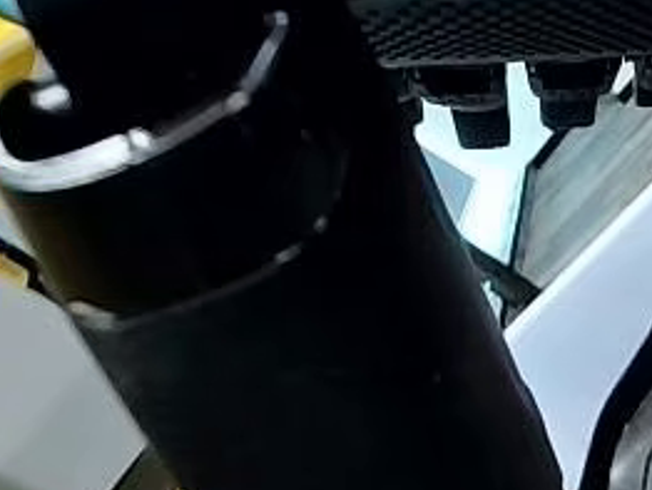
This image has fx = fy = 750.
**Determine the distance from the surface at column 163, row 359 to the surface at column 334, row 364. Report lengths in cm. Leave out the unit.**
1.4

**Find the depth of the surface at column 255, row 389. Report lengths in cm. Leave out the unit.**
6.6

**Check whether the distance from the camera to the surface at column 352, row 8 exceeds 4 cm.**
Yes

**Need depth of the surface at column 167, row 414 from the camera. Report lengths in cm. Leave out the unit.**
6.9

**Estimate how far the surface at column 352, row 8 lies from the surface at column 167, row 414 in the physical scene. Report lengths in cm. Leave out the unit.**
3.8

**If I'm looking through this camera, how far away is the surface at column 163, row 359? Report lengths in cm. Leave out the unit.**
6.6

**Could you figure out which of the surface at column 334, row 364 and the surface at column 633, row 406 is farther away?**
surface at column 633, row 406

